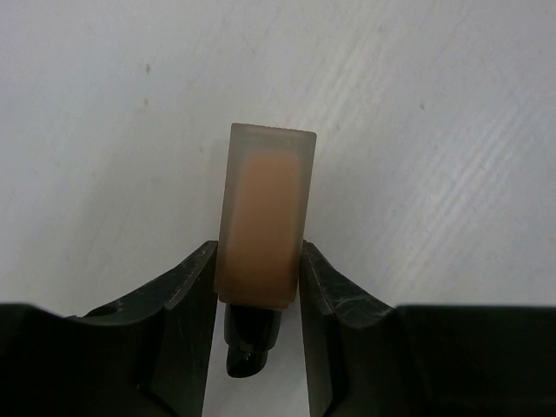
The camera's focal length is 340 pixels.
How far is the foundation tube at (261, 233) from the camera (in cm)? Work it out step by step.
Physical size ≈ 10.2 cm
Edge pixels: (246, 375), (274, 127)
Apparent size = √((274 − 246)² + (375 − 127)²) = 250 px
Distance = focal length × physical size / apparent size = 340 × 10.2 / 250 = 13.9 cm
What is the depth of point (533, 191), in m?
0.146
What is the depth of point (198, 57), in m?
0.154
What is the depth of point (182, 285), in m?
0.095
